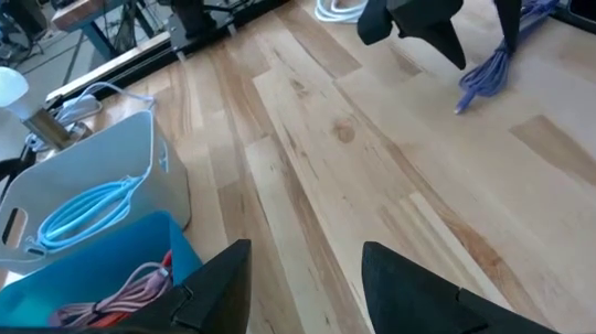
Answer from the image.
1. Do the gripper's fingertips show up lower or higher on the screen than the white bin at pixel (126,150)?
Lower.
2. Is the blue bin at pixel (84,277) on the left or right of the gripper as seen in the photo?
Left.
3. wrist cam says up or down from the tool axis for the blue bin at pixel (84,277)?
Down.
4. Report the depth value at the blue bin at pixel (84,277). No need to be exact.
34 centimetres.
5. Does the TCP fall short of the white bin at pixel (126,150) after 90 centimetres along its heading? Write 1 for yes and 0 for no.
0
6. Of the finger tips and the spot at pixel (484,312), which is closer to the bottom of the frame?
The spot at pixel (484,312).
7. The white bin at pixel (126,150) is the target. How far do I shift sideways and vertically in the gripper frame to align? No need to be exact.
Left by 20 centimetres, down by 4 centimetres.
